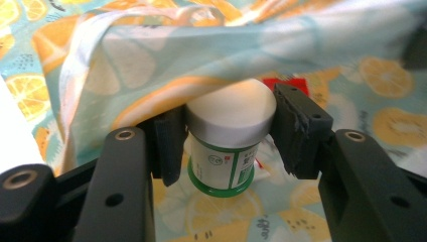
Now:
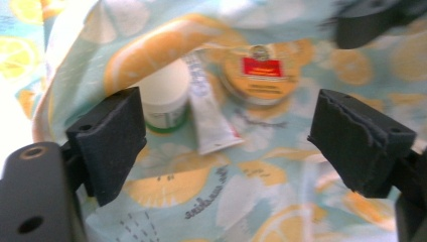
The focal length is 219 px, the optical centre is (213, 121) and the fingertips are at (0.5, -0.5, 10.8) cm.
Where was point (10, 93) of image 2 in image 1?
[27, 130]
